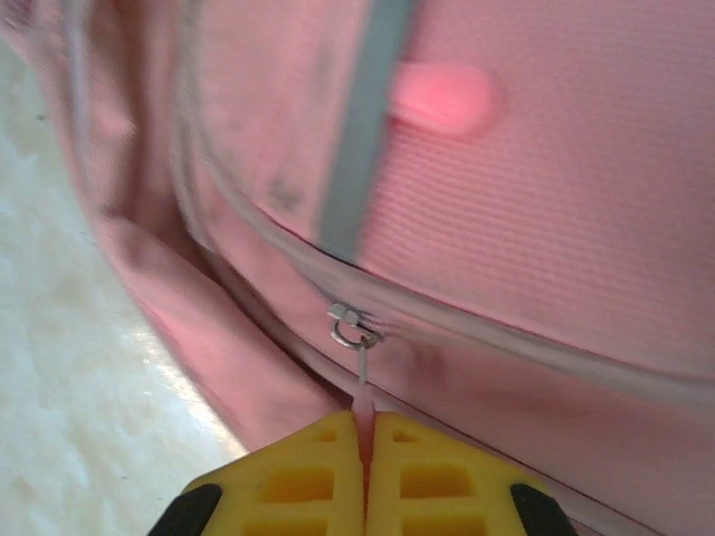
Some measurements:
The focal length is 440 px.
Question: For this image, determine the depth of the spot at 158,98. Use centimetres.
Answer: 16.4 cm.

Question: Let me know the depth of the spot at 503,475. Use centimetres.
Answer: The camera is 6.6 cm from the spot at 503,475.

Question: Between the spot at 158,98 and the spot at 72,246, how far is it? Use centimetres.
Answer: About 6.9 cm.

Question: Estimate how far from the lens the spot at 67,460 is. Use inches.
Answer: I'd estimate 6.6 in.

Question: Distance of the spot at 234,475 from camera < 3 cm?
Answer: No.

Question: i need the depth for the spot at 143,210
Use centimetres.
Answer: Looks like 16.3 cm.

